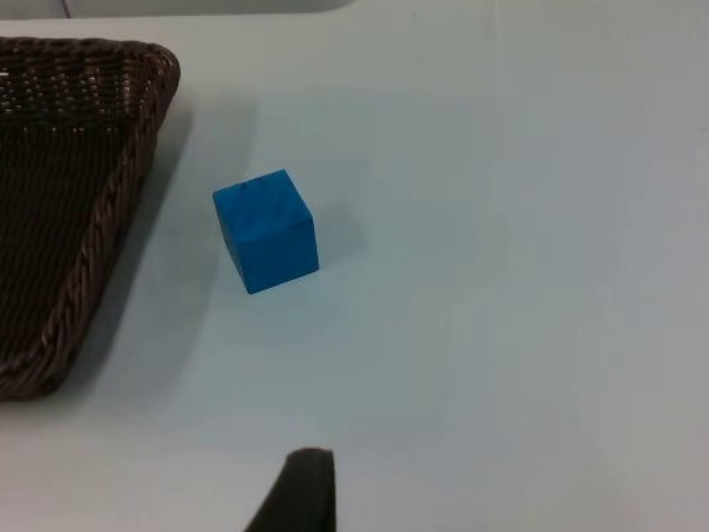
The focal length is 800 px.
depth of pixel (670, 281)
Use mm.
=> The depth is 499 mm.
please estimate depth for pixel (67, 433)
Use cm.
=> 44.7 cm.
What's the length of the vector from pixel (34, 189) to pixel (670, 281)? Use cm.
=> roughly 42.7 cm
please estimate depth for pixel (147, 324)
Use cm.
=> 49.7 cm from the camera.
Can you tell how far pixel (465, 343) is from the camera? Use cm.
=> Maybe 47.4 cm.
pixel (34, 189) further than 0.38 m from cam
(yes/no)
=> Yes
